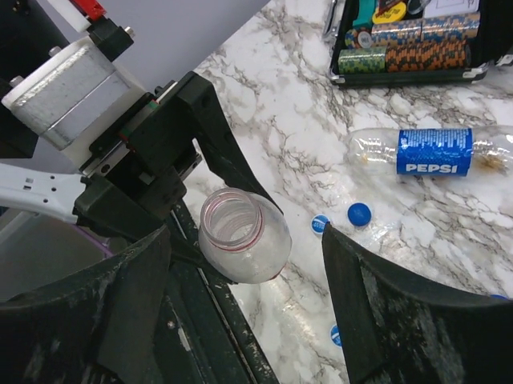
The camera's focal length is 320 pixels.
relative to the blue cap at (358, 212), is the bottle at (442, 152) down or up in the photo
up
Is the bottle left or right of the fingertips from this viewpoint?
right
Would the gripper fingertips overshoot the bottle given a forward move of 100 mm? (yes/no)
no
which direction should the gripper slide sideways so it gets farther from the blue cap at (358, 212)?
left
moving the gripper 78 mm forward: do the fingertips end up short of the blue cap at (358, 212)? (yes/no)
yes
